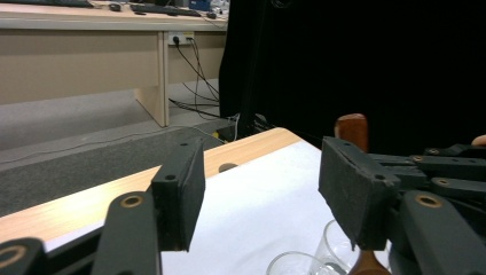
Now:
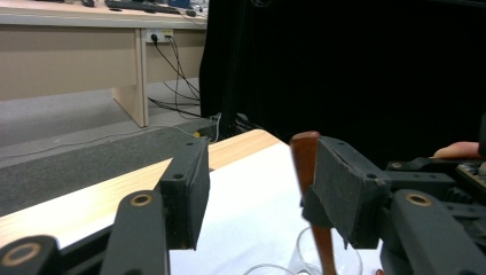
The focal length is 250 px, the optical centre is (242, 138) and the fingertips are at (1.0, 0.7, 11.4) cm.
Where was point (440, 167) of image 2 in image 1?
[480, 153]
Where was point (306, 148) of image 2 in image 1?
[351, 129]
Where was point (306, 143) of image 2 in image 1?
[351, 124]
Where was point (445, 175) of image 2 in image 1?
[484, 161]
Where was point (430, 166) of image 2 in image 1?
[469, 152]
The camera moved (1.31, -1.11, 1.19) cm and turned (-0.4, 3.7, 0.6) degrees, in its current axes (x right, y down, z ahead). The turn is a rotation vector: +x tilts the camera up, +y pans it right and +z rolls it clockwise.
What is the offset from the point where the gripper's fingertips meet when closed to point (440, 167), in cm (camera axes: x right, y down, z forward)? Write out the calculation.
Same point in image 1: (480, 153)
Lens distortion: small
Corrected for the turn = (480, 153) rotated by (0.4, -3.7, -0.6) degrees = (451, 148)
Disparity in y = 148 - 167 = -19 px
Pixels from centre = 148 - 138 = 10 px
Depth = (focal length * move down - pixels from centre * move ahead) / disparity = (250 * (-1.11) - 10 * 1.19) / (-19) = (-277.5 - 11.9) / (-19) = -289.4 / (-19) = 15.2 cm
Right of the camera: about 12.2 cm
Down from the camera: about 1.8 cm
From the fingertips = (right, down, depth) - fingertips = (12.2, 1.8, 15.2) - (1.0, 0.7, 11.4) = (11.2, 1.1, 3.8) cm
Between the fingers? no
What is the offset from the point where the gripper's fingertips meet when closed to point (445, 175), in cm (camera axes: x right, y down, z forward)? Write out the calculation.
Same point in image 1: (484, 161)
Lens distortion: small, but the shift is too small to rely on once the turn is undone
Depth by eye: about 15.4 cm
Right of the camera: about 12.7 cm
Down from the camera: about 2.4 cm
From the fingertips = (right, down, depth) - fingertips = (12.7, 2.4, 15.4) - (1.0, 0.7, 11.4) = (11.7, 1.7, 4.0) cm
Between the fingers? no
